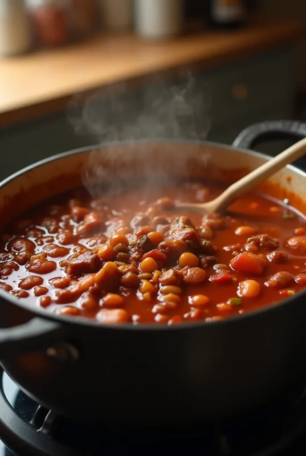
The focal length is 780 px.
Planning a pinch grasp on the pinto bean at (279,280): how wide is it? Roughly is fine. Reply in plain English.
The width across the pinto bean at (279,280) works out to 11 mm.
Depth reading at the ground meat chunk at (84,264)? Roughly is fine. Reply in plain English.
From the viewpoint of this photo, the ground meat chunk at (84,264) is 552 mm away.
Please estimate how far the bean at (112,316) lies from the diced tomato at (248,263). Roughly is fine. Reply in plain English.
The Euclidean distance from the bean at (112,316) to the diced tomato at (248,263) measures 114 mm.
